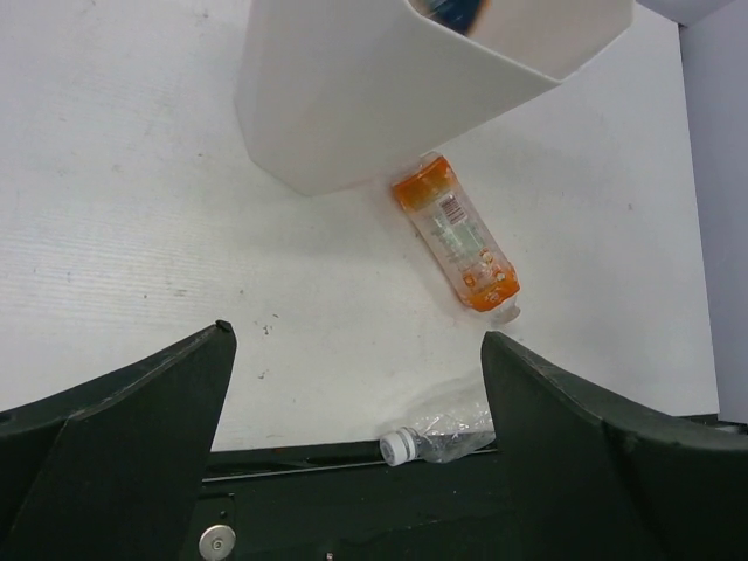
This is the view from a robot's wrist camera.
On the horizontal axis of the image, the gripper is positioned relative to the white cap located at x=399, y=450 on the left.
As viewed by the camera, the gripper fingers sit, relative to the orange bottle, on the left.
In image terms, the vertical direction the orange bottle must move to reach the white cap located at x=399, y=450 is down.
